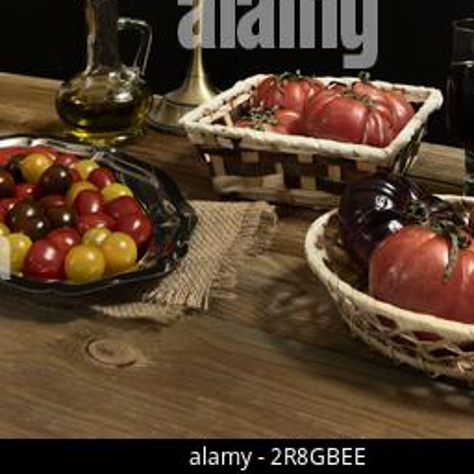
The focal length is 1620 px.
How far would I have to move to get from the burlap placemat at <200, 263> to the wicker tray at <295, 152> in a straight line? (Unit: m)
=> It's about 0.138 m.
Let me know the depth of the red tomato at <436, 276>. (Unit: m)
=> That's 1.086 m.
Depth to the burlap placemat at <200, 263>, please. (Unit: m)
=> It's 1.241 m away.
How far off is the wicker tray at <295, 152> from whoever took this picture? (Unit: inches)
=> I'd estimate 52.3 in.
